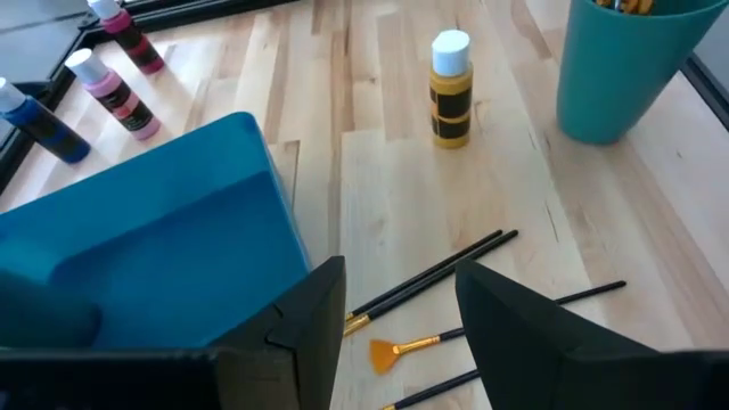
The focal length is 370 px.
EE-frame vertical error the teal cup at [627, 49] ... up 2.8 inches
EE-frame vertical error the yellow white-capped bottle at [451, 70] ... up 2.3 inches
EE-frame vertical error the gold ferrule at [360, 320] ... down 4.4 inches
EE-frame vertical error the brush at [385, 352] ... down 4.8 inches
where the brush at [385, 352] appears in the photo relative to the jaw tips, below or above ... below
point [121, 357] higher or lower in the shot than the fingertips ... lower
